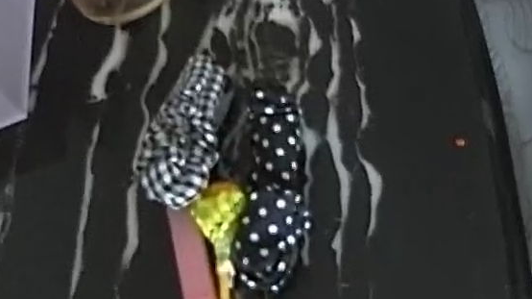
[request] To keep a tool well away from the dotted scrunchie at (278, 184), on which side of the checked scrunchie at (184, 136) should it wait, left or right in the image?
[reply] left
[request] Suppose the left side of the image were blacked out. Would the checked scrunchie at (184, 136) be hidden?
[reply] yes
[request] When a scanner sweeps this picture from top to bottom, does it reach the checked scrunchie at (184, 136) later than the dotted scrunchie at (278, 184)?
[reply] no
